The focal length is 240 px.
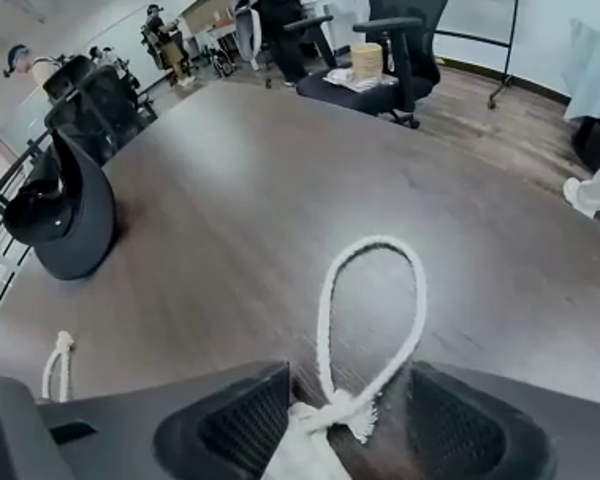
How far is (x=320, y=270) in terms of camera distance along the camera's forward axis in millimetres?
138

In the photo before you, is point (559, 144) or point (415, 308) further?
point (559, 144)

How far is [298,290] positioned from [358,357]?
5.0 centimetres

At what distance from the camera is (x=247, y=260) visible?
0.529 feet

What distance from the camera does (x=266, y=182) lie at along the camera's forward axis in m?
0.200

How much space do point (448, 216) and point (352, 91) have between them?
0.929 metres

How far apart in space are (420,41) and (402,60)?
227 millimetres

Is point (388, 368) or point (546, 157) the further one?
point (546, 157)

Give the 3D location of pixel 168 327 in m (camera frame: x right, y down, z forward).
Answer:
(-0.093, 0.059, 0.156)

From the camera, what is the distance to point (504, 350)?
0.079m

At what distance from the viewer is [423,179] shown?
0.147 metres

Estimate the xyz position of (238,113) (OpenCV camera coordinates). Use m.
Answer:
(-0.089, -0.171, 0.310)

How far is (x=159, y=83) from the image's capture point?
5155mm

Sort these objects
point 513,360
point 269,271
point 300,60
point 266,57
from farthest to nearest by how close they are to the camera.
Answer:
point 266,57 > point 300,60 > point 269,271 > point 513,360

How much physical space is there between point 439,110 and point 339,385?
176.2 cm

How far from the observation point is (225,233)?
0.601ft

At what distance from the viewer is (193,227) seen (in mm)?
202

